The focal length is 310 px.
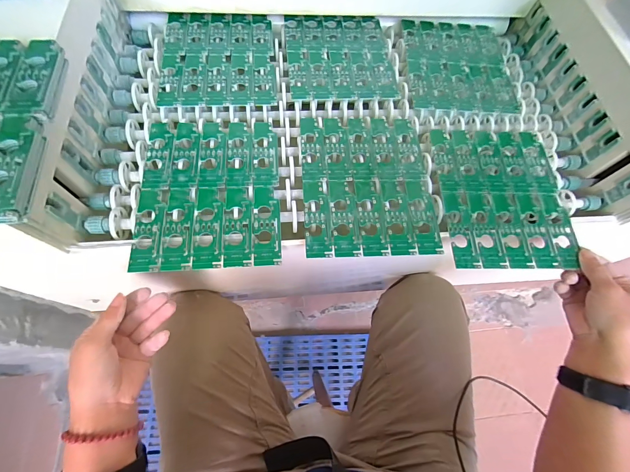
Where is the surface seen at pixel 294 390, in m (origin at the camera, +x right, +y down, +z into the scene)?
(-0.075, 0.563, 1.119)

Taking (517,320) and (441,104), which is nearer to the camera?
(441,104)

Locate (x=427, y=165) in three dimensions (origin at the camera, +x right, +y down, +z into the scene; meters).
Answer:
(0.158, -0.099, 0.435)

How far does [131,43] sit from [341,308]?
1.065m

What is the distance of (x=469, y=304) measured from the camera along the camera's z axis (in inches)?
54.26

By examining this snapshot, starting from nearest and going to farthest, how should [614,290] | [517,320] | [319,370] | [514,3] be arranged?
[614,290] → [514,3] → [319,370] → [517,320]

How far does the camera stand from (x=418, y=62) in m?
0.512

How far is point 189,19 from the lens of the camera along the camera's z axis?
1.686 ft

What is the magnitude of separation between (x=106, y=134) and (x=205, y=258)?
0.811 ft

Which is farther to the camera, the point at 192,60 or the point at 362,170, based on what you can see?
the point at 192,60

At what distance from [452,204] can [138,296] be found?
403 millimetres

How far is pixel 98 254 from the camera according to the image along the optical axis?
0.550 meters

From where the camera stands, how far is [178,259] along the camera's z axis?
34.7 centimetres

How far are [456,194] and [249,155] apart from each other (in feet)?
0.920

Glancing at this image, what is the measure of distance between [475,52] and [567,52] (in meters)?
0.134

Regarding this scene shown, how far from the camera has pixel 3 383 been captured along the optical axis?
1303 millimetres

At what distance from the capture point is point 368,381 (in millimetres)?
506

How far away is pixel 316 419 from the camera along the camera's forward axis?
53.7 centimetres

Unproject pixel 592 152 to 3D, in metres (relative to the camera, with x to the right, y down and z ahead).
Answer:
(0.417, -0.125, 0.463)

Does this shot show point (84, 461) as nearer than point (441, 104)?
Yes

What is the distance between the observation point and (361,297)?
1.281 m

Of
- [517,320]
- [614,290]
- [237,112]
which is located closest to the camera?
[614,290]

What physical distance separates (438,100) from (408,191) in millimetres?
182
